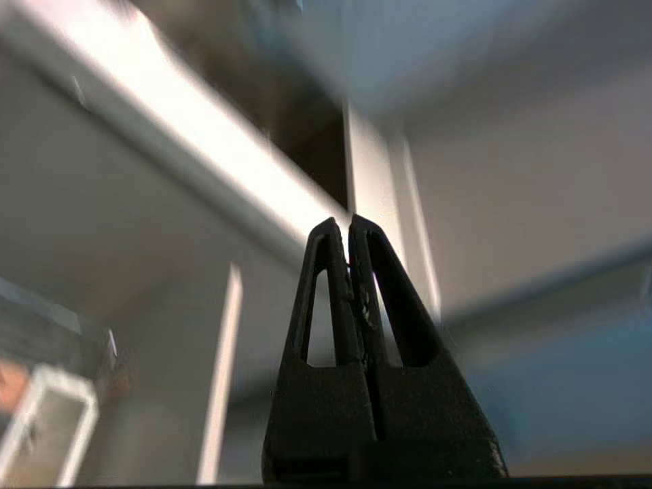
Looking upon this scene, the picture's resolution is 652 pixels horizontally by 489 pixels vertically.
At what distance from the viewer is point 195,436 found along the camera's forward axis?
403 mm

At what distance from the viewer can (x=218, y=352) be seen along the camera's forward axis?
452mm

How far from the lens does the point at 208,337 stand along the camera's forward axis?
1.556 feet

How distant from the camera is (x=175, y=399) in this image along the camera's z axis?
44.8cm

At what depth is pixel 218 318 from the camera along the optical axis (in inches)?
19.15

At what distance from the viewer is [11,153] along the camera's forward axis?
1.553 ft

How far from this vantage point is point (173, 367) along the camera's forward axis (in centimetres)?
48.0

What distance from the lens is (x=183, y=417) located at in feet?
1.397
